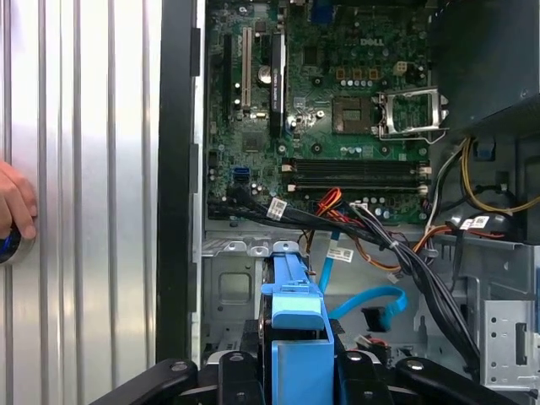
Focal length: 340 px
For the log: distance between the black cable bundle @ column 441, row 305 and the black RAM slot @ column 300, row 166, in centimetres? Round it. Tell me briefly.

Around 19 cm, point to point.

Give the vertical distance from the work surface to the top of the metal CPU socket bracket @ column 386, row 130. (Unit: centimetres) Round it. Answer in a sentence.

Its top is 4 cm up.

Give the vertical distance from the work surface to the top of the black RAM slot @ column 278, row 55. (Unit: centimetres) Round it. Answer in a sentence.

Its top is 8 cm up.

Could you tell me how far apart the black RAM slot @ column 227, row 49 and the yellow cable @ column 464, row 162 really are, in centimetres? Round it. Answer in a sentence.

It comes to 28 cm.

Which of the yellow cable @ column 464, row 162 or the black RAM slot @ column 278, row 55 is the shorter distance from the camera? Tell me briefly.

The black RAM slot, by the look of it.

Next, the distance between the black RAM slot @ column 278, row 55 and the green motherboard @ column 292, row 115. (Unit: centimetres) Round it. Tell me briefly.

Around 8 cm, point to point.

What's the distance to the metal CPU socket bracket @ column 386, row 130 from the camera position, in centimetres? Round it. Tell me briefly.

Close to 37 cm.

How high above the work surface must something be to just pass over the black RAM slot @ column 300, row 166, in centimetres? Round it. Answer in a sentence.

Its top is 2 cm up.

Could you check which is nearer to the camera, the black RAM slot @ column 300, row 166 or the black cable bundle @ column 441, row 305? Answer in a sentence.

The nearer one is the black cable bundle.

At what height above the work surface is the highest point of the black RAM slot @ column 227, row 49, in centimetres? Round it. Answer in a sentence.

It reaches 2 cm.

